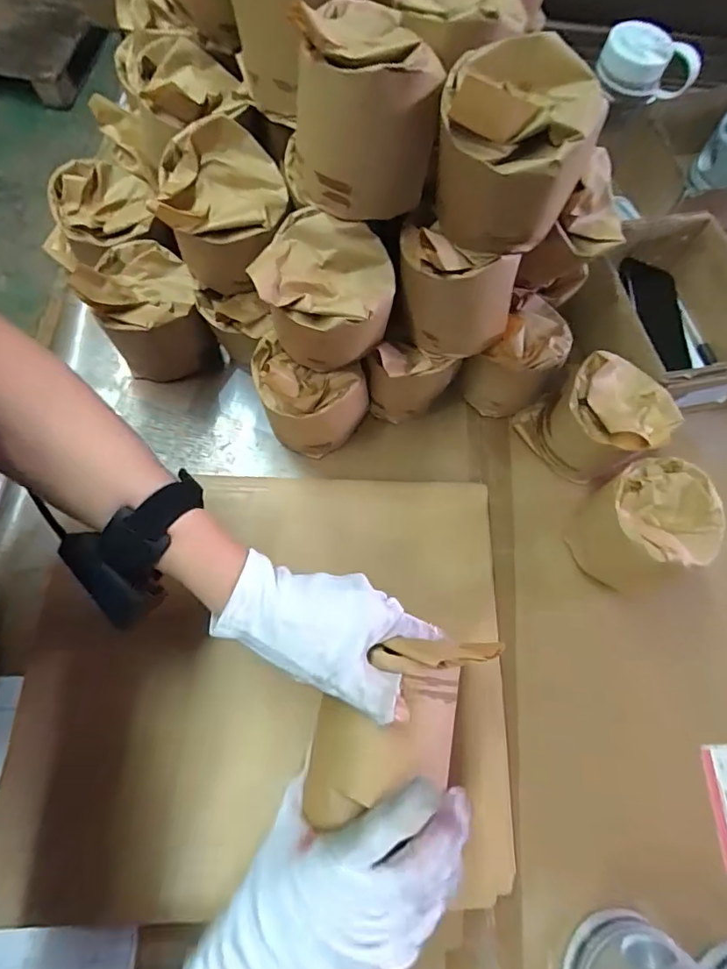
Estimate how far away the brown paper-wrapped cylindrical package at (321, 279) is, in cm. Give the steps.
Edge pixels: (320, 210), (320, 371)
Physical size ≈ 12.4 cm
Apparent size = 371 − 210 = 161 px
Focal length ≈ 490 px
Distance from the camera = focal length × physical size ÷ apparent size = 490 × 12.4 ÷ 161 = 37.7 cm
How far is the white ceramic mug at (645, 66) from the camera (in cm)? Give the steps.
Edge pixels: (595, 64), (702, 63)
Physical size ≈ 10.6 cm
Apparent size = √((702 − 595)² + (64 − 63)²) = 107 px
Distance from the camera = focal length × physical size ÷ apparent size = 490 × 10.6 ÷ 107 = 48.5 cm
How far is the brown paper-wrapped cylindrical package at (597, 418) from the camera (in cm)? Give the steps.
Edge pixels: (548, 467), (654, 379)
Physical size ≈ 13.0 cm
Apparent size = √((654 − 548)² + (467 − 379)²) = 138 px
Distance from the camera = focal length × physical size ÷ apparent size = 490 × 13.0 ÷ 138 = 46.2 cm
